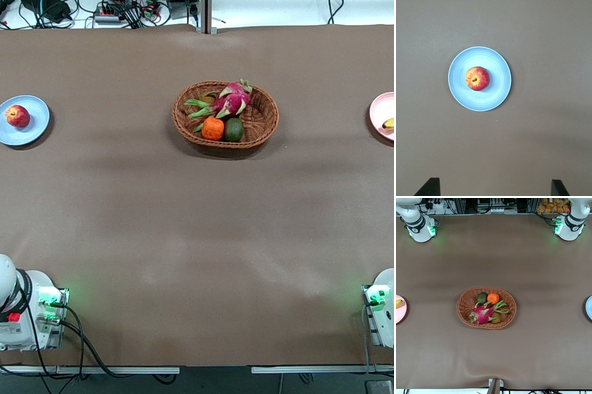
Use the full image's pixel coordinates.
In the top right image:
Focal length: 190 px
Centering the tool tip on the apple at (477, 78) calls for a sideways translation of 79 mm to the left.
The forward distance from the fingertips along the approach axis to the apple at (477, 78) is 407 mm.
